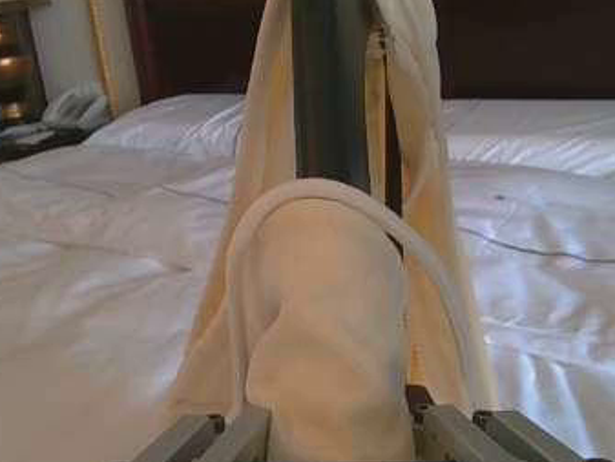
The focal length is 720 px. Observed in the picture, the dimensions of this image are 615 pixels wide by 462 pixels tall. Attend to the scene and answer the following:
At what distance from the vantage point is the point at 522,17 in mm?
1782

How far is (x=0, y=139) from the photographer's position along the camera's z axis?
2.414 m

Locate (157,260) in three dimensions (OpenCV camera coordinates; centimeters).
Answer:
(-25.0, 4.9, 119.9)

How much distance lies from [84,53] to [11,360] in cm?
198.6

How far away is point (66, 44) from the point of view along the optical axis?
8.915 feet

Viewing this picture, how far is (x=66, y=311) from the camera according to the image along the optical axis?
1047 mm

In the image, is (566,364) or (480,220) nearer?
(566,364)

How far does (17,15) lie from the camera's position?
2657 mm

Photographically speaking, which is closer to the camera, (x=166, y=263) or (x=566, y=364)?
(x=566, y=364)

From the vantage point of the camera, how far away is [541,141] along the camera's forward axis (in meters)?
1.443

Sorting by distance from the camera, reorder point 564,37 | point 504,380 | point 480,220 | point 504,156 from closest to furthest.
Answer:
1. point 504,380
2. point 480,220
3. point 504,156
4. point 564,37

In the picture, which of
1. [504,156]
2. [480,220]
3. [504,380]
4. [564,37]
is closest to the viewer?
[504,380]

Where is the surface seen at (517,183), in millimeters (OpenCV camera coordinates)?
(339, -76, 1165)

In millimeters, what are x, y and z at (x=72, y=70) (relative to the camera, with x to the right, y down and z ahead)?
(-904, -617, 2747)

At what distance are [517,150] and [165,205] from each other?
2.301ft

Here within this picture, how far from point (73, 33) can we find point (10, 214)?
4.616ft

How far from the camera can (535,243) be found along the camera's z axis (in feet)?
3.350

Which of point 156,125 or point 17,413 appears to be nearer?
point 17,413

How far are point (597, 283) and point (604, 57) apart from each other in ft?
3.280

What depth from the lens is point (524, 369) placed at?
2.646ft

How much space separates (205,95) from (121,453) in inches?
67.08

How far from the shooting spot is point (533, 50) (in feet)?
5.887

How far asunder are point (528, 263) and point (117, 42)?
1.992m
